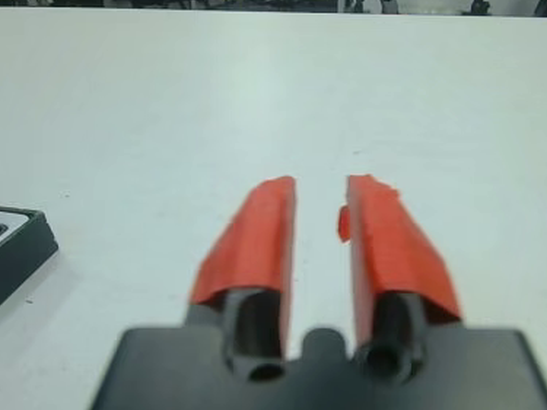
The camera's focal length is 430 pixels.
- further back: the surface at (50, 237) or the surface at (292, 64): The surface at (292, 64)
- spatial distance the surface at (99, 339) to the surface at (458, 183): 194 mm
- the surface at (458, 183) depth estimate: 239 mm
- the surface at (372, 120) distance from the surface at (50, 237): 226 mm
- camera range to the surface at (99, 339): 163 mm
